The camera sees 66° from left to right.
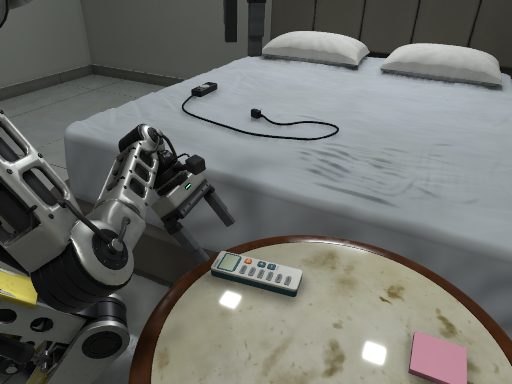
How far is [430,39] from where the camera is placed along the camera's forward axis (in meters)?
2.44

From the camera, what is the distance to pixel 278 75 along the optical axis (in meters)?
2.12

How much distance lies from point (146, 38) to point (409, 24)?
218.2 cm

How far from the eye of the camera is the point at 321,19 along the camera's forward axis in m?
2.68

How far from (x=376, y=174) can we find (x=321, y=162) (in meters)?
0.17

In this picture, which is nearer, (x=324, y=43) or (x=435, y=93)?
(x=435, y=93)

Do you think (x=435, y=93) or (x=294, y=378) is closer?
(x=294, y=378)

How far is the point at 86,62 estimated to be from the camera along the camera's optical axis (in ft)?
12.42

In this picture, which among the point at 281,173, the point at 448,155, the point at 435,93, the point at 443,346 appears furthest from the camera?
the point at 435,93

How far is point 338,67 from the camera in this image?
231.6 centimetres

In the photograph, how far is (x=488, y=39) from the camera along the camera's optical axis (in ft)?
7.59

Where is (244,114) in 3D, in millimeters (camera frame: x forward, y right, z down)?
(1577, -46, -311)

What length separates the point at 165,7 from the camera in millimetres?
3237

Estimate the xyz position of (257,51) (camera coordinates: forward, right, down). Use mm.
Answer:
(586, 2, -209)

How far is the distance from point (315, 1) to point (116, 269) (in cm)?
267.6

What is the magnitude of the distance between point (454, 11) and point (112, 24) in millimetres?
2778

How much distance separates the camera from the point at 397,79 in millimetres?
2120

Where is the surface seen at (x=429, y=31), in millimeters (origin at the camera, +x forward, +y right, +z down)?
(2429, 1072, -992)

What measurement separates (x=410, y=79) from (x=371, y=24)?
647 mm

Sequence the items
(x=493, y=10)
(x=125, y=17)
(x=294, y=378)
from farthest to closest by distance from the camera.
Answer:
1. (x=125, y=17)
2. (x=493, y=10)
3. (x=294, y=378)

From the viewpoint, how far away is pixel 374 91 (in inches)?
74.40

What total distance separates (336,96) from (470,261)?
1.10m
